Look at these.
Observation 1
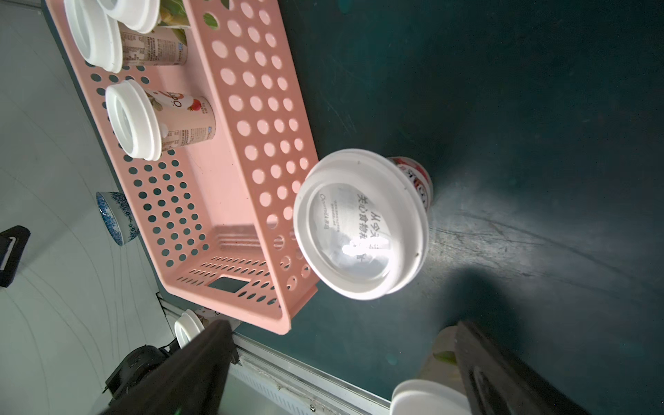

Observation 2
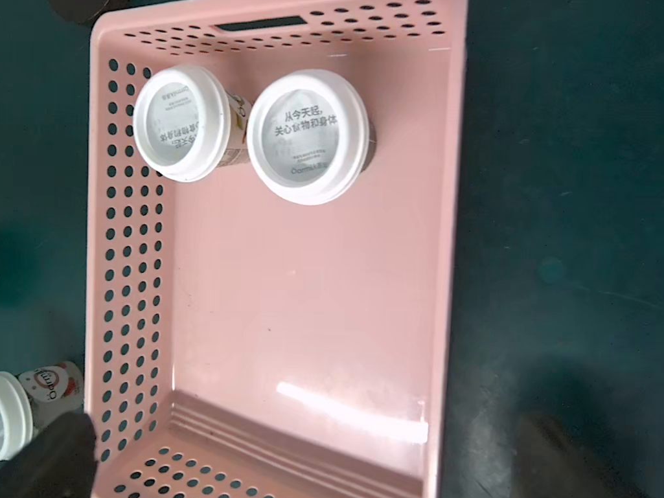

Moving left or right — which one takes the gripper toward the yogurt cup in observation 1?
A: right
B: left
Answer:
B
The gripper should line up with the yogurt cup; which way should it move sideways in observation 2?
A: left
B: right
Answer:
A
